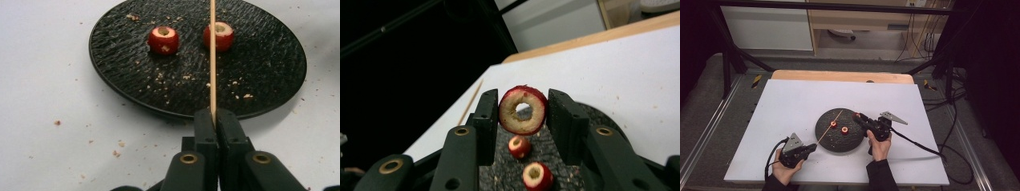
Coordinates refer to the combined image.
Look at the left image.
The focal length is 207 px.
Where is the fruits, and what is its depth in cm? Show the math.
Pixel: (162, 40)
Edge pixels: (148, 40), (179, 40)
Size in the image = 179 − 148 = 31 px
True size ≈ 2.9 cm
Depth = focal length × true size / size in the image = 207 × 2.9 / 31 = 19.4 cm
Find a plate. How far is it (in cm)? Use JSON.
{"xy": [256, 71], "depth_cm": 19.6}
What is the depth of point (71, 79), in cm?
18.6
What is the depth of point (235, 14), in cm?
25.5
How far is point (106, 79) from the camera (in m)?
0.16
